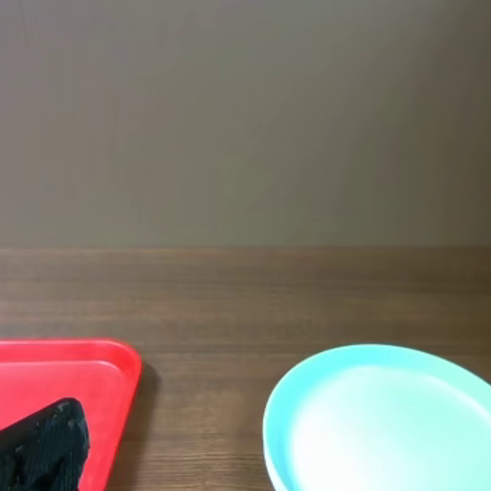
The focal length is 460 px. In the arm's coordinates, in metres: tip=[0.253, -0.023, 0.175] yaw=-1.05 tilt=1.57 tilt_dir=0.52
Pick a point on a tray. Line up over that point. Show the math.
Tray: pixel (0, 371)
Going straight down, the gripper lands: below the picture
Offset right in the picture ≈ -0.245 m
Offset up in the picture ≈ 0.227 m
Picture right, in the arm's axes = (cos(yaw), sin(yaw)) = (cos(-1.05), sin(-1.05)) = (0.498, -0.867)
Picture up, in the arm's axes = (-sin(yaw), cos(yaw)) = (0.867, 0.498)
Move = offset right × picture right + offset up × picture up = -0.245 × (0.498, -0.867) + 0.227 × (0.867, 0.498) = (0.075, 0.325) m
New position = tip + move = (0.253, -0.023) + (0.075, 0.325) = (0.328, 0.302) m
Length of the move = √(0.075² + 0.325²) = 0.334 m
Lined up already (within 0.02 m)? 0.334 ≥ 0.02, so no
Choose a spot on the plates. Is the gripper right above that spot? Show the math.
Plates: pixel (402, 416)
Going straight down, the gripper lands: below the picture
Offset right in the picture ≈ 0.080 m
Offset up in the picture ≈ 0.189 m
Picture right, in the arm's axes = (cos(yaw), sin(yaw)) = (cos(-1.05), sin(-1.05)) = (0.498, -0.867)
Picture up, in the arm's axes = (-sin(yaw), cos(yaw)) = (0.867, 0.498)
Move = offset right × picture right + offset up × picture up = 0.080 × (0.498, -0.867) + 0.189 × (0.867, 0.498) = (0.204, 0.025) m
New position = tip + move = (0.253, -0.023) + (0.204, 0.025) = (0.457, 0.002) m
Length of the move = √(0.204² + 0.025²) = 0.206 m
Lined up (within 0.02 m)? 0.206 ≥ 0.02, so no
